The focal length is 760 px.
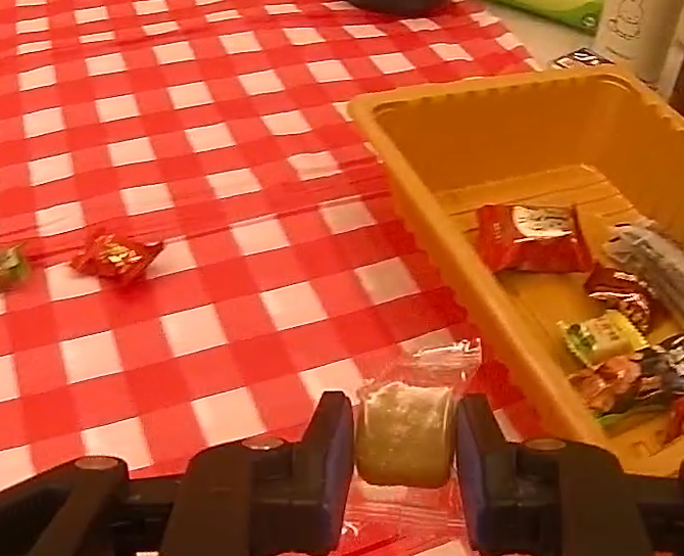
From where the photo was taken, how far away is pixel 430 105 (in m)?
0.442

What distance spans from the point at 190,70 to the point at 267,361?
28.3 cm

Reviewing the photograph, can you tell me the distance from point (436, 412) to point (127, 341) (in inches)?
10.75

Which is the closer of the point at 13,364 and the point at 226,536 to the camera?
the point at 226,536

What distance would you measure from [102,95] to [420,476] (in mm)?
470

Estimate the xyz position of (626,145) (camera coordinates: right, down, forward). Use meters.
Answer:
(0.192, -0.088, 0.485)

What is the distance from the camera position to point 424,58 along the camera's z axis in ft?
1.966

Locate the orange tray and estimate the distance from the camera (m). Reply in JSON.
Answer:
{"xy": [633, 110], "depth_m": 0.479}

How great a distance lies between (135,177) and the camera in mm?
467

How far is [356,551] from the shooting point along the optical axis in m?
0.306

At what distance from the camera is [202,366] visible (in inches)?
14.61

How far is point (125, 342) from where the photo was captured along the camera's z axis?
0.377 m

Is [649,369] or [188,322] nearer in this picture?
[649,369]

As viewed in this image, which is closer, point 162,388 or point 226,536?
point 226,536

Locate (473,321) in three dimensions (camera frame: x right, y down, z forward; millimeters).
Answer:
(69, 23, 400)

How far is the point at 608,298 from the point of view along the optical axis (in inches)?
15.83

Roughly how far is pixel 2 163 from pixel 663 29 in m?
0.524

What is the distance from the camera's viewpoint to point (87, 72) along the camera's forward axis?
54.8 cm

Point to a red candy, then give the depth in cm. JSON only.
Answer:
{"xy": [114, 256], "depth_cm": 39.5}
